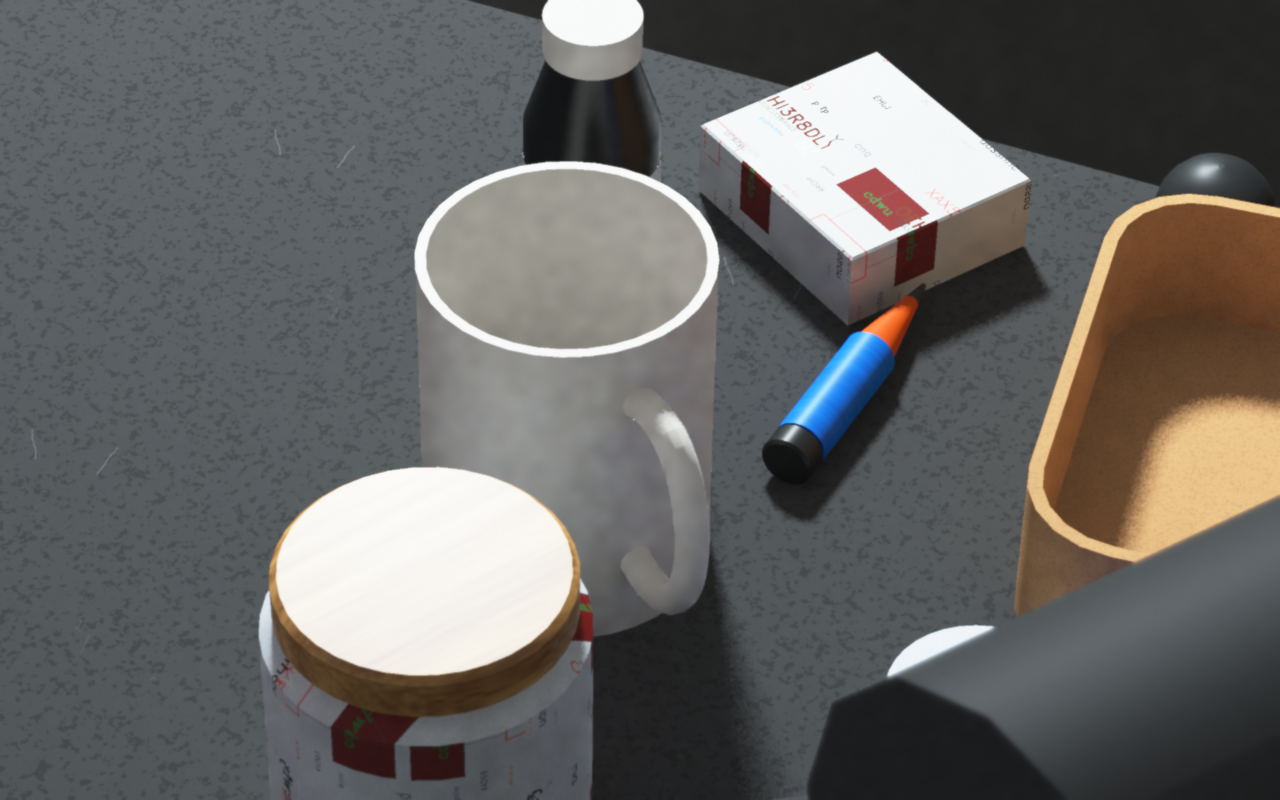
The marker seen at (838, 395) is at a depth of 121 cm.
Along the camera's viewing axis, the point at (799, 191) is 126 cm out.
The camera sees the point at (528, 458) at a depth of 110 cm.
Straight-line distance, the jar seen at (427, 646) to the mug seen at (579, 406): 13 cm.
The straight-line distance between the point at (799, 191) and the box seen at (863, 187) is 2 cm.
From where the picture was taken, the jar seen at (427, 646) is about 98 cm away.
